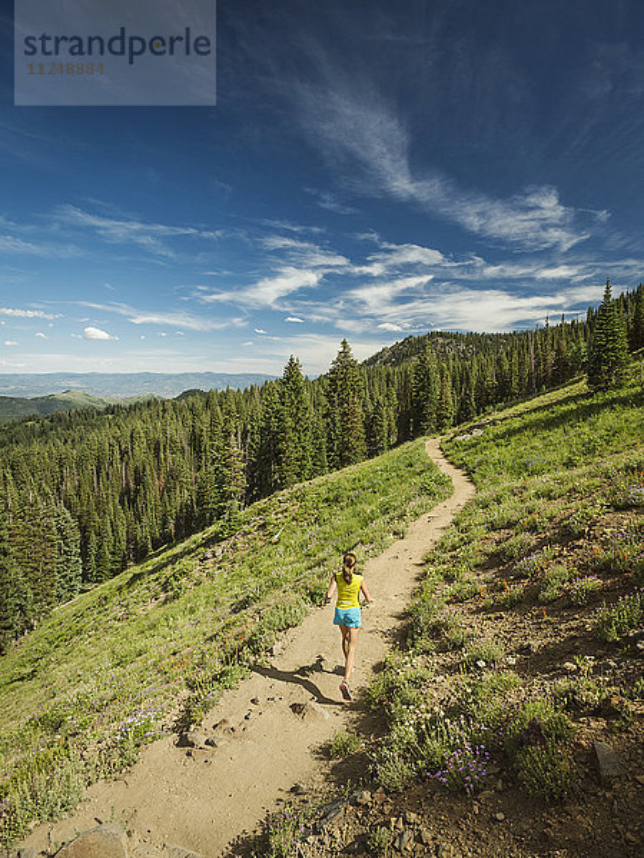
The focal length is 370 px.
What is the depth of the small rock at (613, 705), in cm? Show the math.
Edges: (598, 706), (627, 706)
Physical size ≈ 34.6 cm
Apparent size = 627 - 598 = 29 px
Distance = focal length × physical size / apparent size = 370 × 34.6 / 29 = 441.4 cm
